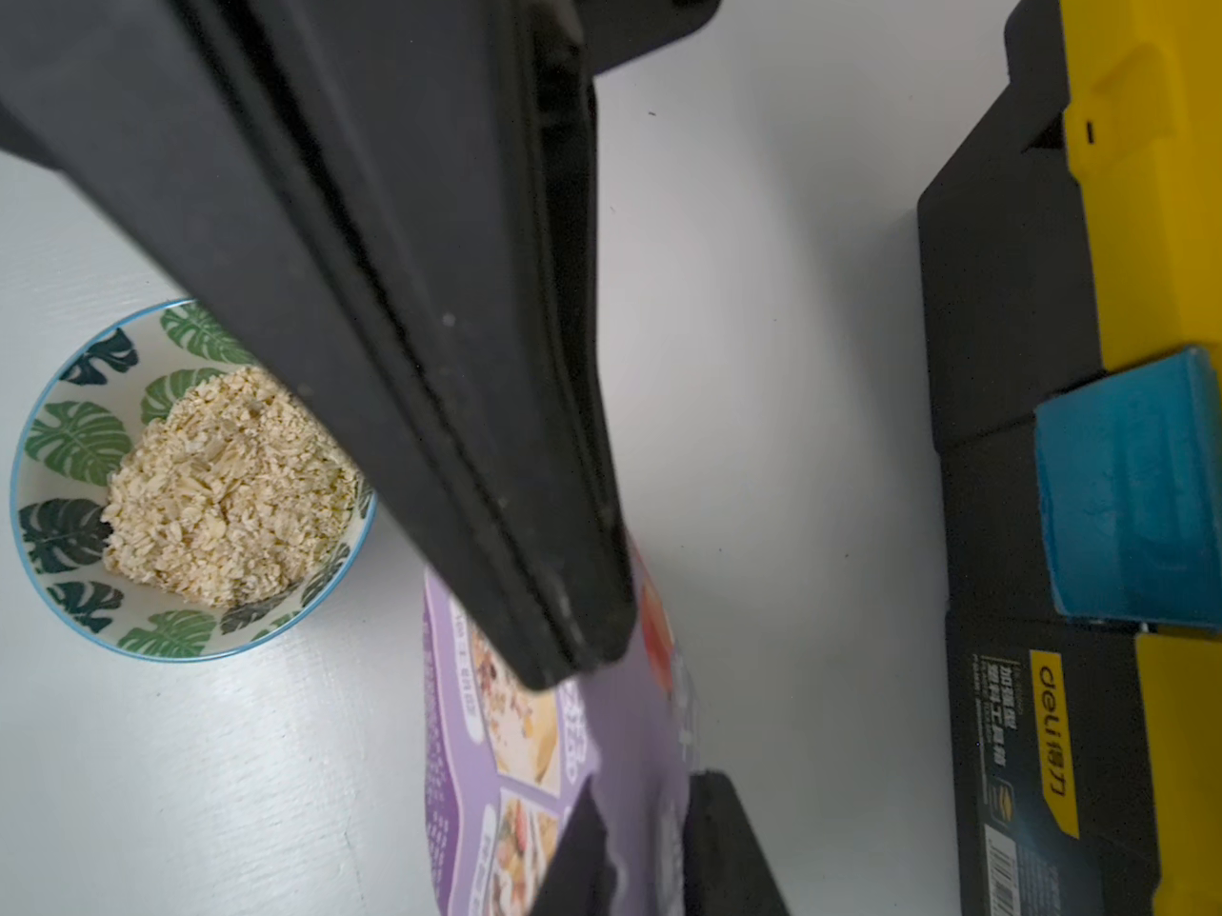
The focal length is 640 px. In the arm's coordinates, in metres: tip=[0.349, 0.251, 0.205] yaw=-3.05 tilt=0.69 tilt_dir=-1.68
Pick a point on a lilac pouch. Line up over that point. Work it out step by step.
Lilac pouch: at (597, 736)
Spot straight below the gripper: (658, 806)
Offset right in the image ≈ -0.011 m
Offset up in the image ≈ 0.013 m
Image right, in the arm's axes = (cos(yaw), sin(yaw)) = (cos(-3.05), sin(-3.05)) = (-0.996, -0.091)
Image up, in the arm's axes = (-sin(yaw), cos(yaw)) = (0.091, -0.996)
Move = offset right × image right + offset up × image up = -0.011 × (-0.996, -0.091) + 0.013 × (0.091, -0.996) = (0.012, -0.012) m
Target = tip + move = (0.349, 0.251) + (0.012, -0.012) = (0.361, 0.239) m
Distance to move = √(0.012² + (-0.012)²) = 0.017 m
Lined up to begin with (within 0.02 m)? 0.017 < 0.02, so yes
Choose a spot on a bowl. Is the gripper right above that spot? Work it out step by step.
Bowl: at (152, 355)
Spot straight below the gripper: (658, 806)
Offset right in the image ≈ -0.171 m
Offset up in the image ≈ 0.108 m
Image right, in the arm's axes = (cos(yaw), sin(yaw)) = (cos(-3.05), sin(-3.05)) = (-0.996, -0.091)
Image up, in the arm's axes = (-sin(yaw), cos(yaw)) = (0.091, -0.996)
Move = offset right × image right + offset up × image up = -0.171 × (-0.996, -0.091) + 0.108 × (0.091, -0.996) = (0.180, -0.092) m
Target = tip + move = (0.349, 0.251) + (0.180, -0.092) = (0.529, 0.159) m
Distance to move = √(0.180² + (-0.092)²) = 0.202 m
Lined up (within 0.02 m)? 0.202 ≥ 0.02, so no
